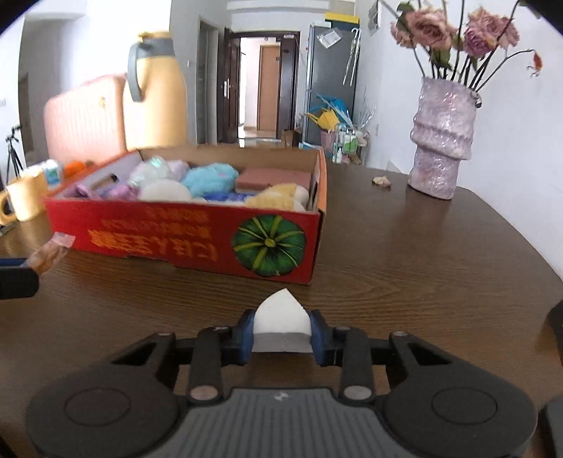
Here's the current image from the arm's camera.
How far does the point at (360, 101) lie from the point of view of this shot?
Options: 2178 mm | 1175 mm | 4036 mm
2178 mm
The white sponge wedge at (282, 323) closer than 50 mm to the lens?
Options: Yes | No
No
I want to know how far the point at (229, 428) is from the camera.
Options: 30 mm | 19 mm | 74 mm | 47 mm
47 mm
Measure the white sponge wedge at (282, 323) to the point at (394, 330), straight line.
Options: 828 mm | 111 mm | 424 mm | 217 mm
111 mm
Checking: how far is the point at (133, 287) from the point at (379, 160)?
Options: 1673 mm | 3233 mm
1673 mm
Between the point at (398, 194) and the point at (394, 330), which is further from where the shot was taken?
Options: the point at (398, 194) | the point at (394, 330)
the point at (398, 194)
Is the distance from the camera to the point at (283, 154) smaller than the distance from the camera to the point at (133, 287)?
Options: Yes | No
No
